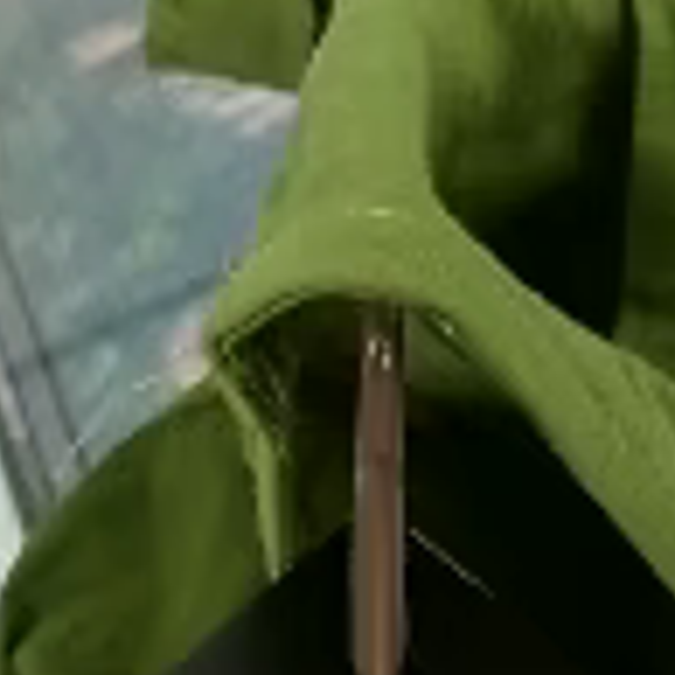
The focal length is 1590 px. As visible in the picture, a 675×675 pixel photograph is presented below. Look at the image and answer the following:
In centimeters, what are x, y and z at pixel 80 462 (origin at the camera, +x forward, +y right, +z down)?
(62.2, -10.0, 4.9)

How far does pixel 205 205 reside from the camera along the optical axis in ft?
2.308

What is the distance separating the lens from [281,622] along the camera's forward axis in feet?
0.441

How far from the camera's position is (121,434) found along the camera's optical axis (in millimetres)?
628

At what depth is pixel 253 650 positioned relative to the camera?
12.9 cm

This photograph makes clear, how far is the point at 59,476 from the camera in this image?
619 mm

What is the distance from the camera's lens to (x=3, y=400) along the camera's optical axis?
25.85 inches

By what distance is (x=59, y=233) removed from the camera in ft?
2.349

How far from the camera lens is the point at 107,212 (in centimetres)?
71.7

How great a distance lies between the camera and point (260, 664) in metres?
0.126

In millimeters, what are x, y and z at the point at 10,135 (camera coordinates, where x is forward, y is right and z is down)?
(773, -157, -96)
